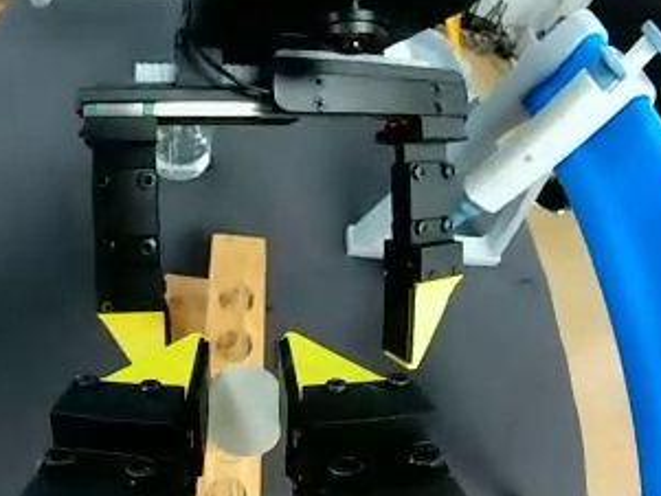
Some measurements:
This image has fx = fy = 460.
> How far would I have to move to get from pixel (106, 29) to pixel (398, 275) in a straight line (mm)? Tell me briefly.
Roughly 520 mm.
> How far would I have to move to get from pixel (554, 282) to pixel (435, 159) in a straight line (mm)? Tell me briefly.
Roughly 1625 mm.
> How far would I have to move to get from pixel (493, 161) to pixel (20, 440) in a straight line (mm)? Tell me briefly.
Roughly 360 mm.
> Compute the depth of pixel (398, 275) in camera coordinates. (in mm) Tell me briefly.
Roughly 175 mm.
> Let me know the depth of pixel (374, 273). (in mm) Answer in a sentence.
Pixel (374, 273) sits about 422 mm away.
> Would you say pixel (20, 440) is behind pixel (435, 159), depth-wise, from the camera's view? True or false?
True
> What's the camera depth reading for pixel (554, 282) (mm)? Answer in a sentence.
It's 1575 mm away.
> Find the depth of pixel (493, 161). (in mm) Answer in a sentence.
It's 247 mm away.
